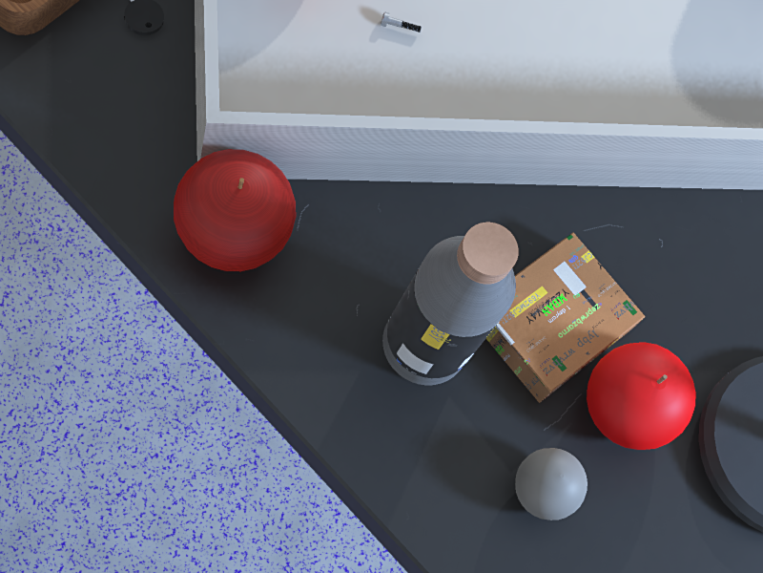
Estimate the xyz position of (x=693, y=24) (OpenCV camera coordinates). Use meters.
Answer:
(0.221, -0.186, 1.011)

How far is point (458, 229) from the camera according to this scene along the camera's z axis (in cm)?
92.3

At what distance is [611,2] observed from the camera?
100.4 cm

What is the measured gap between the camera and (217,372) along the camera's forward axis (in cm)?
181.9

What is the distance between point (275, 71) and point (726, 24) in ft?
1.08

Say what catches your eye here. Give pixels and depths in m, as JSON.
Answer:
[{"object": "bottle", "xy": [452, 304], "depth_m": 0.770}, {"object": "box", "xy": [562, 317], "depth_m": 0.887}]

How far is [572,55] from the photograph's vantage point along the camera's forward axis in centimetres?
98.2

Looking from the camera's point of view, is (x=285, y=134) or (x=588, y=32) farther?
(x=588, y=32)

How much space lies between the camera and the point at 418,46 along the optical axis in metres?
0.96

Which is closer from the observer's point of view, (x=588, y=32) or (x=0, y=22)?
(x=0, y=22)

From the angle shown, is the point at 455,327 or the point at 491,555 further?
the point at 491,555

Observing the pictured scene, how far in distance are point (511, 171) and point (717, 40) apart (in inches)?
7.98

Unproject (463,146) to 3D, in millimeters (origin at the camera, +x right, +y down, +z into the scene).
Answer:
(51, -87, 884)

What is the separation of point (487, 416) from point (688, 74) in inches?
11.60

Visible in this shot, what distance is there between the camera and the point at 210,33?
2.800 feet

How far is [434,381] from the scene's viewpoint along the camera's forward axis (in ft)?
2.87

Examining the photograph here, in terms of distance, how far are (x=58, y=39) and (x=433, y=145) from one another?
253 millimetres

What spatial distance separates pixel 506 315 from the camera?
0.88m
